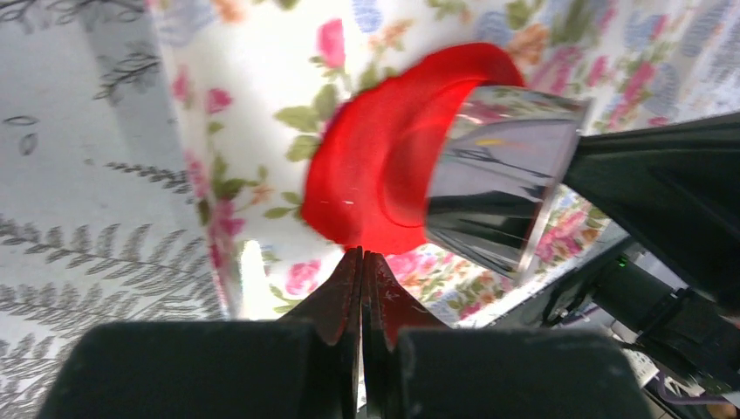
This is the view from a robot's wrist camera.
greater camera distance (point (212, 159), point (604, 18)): Point (604, 18)
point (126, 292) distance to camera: 11.7cm
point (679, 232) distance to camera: 14.5cm
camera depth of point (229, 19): 9.1cm
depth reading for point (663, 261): 15.1cm
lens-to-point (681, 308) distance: 36.4cm
